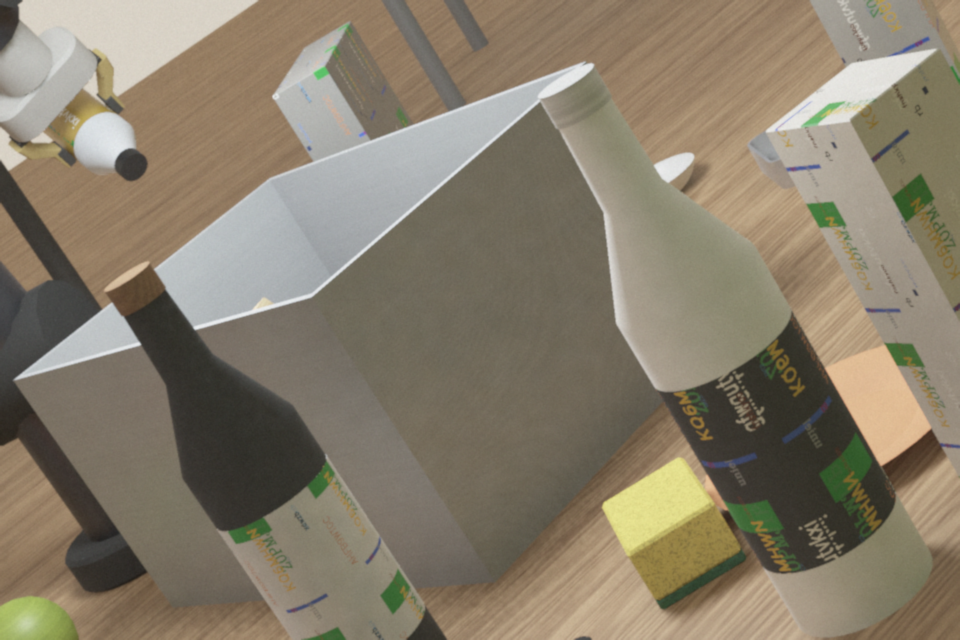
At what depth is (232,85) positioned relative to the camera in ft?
15.33

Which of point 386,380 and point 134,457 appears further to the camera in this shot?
point 134,457

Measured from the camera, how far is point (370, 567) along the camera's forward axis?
1.16 meters

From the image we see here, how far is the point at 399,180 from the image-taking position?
1.59 meters

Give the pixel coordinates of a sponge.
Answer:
[673,533]

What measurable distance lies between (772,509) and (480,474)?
1.143 ft

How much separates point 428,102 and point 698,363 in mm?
2094

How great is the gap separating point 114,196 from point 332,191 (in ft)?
8.16

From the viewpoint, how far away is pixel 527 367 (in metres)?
1.32

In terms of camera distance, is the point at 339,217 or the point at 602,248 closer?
the point at 602,248

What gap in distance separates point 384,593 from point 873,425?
0.982 ft

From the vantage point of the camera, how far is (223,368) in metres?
1.14

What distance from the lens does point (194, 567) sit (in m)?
1.52

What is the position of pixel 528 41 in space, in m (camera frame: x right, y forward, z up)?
(0.072, 2.989, 0.413)

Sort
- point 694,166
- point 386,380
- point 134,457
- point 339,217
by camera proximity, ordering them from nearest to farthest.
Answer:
point 386,380 < point 134,457 < point 339,217 < point 694,166

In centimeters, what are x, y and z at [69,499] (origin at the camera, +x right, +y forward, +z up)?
(-35.0, 171.7, -15.3)

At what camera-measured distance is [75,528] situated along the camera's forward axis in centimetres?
195.6

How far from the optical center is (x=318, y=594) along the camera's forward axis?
114.9 cm
